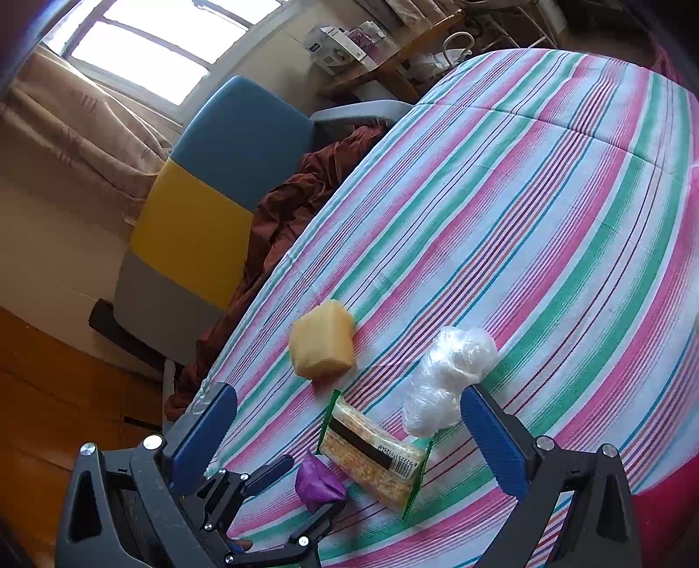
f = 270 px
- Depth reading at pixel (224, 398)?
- It's roughly 9.5 cm from the lens.
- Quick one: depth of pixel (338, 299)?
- Roughly 29.0 cm from the viewpoint.
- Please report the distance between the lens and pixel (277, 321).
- It's 36.2 cm away.
